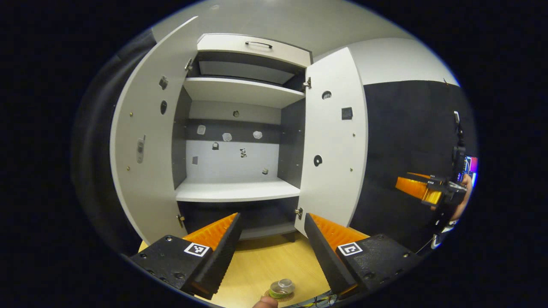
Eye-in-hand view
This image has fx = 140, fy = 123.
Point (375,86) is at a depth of 35 in.
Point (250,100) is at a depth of 23 in.
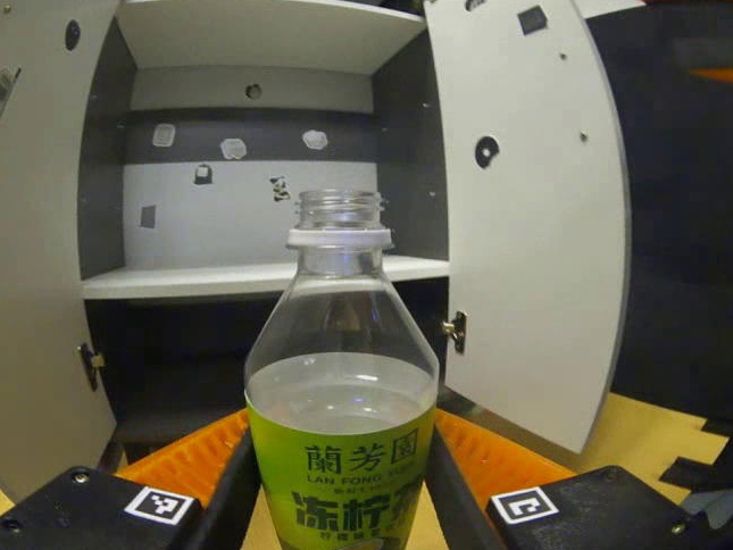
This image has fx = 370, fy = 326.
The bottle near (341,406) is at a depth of 4 in.
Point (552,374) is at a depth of 12 in.
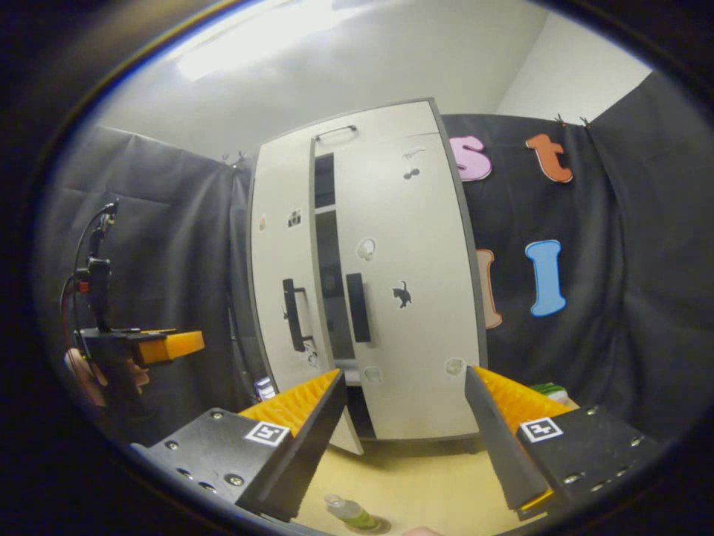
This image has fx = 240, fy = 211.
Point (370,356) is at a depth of 17 in.
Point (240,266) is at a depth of 40 in.
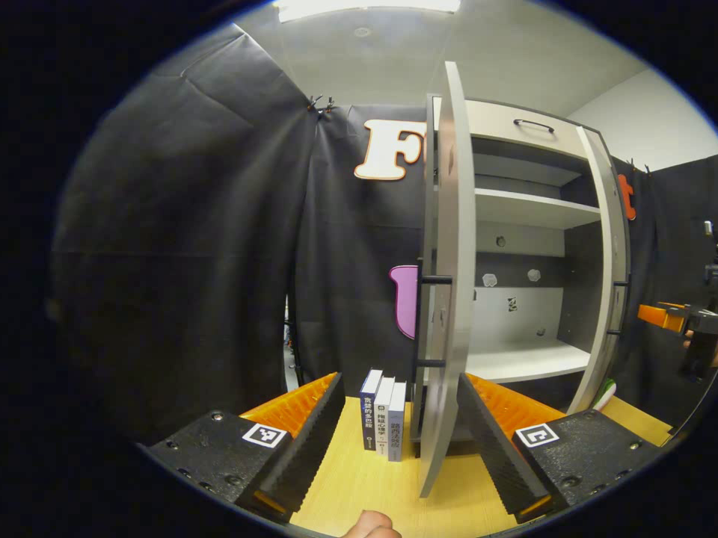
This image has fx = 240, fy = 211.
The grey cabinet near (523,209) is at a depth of 18 in.
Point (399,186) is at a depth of 28 in.
